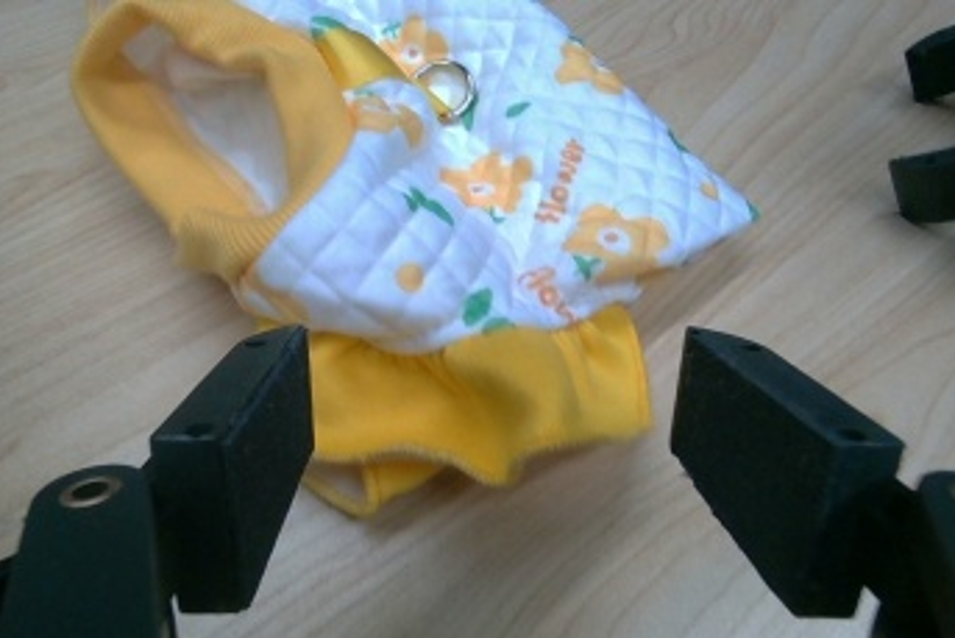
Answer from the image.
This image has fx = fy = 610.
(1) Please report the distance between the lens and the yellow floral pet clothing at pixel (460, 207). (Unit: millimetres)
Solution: 161
